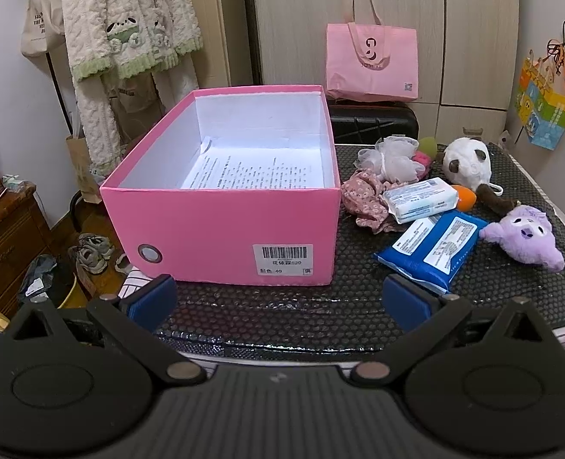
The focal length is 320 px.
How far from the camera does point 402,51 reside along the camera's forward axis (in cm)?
89.7

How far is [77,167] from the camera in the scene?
1.259m

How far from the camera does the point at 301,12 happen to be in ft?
3.090

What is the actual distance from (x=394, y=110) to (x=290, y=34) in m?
0.459

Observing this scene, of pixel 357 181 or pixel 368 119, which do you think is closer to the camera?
pixel 357 181

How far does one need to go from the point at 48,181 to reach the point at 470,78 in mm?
1914

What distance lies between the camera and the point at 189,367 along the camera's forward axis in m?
0.063

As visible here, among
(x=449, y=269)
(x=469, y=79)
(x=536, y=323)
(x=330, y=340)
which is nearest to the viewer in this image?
(x=536, y=323)

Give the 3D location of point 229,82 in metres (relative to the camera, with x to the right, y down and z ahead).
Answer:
(-0.225, -0.621, 1.250)

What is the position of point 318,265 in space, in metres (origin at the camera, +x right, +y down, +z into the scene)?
(0.031, 0.032, 0.280)

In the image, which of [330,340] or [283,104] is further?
[283,104]

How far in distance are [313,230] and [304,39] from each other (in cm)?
101.7

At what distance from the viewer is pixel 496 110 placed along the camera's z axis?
107.3cm

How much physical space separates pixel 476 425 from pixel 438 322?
3.8 cm

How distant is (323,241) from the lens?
260 millimetres

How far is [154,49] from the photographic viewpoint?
2.912 feet

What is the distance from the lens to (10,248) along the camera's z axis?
29.74 inches

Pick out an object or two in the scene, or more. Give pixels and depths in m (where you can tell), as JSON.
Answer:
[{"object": "mesh pouf", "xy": [393, 156]}, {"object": "blue wipes pack", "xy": [432, 249], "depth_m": 0.299}, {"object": "black mat-covered table", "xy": [315, 316], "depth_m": 0.276}, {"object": "floral cloth", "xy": [367, 204], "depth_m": 0.345}, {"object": "purple plush", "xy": [524, 236], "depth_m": 0.275}, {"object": "fluffy robe", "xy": [126, 23], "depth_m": 0.749}]
